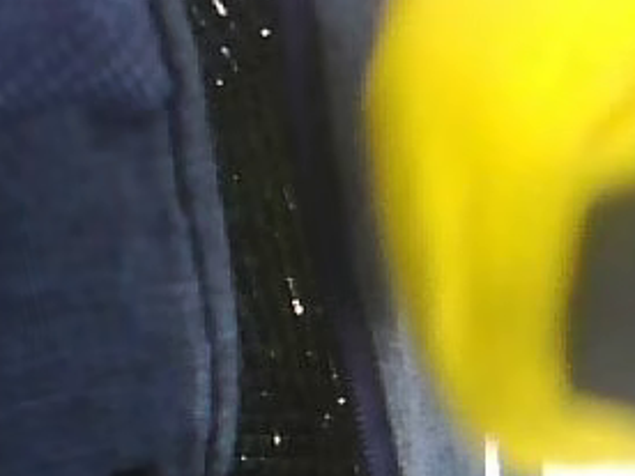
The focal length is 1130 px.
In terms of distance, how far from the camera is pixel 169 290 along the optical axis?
105 millimetres

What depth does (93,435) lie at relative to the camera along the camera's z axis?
0.11 metres

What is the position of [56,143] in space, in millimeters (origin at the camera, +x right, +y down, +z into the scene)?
(-24, -9, 102)

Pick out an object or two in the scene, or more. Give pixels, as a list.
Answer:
- lemon (583, 157)

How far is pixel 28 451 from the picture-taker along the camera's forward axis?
0.357ft

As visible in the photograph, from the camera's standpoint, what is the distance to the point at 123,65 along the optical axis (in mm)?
99

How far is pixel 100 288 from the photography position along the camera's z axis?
0.10 metres

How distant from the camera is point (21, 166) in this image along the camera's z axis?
10.3 cm

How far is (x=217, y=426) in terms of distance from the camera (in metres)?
0.11

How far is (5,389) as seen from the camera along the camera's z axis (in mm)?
108
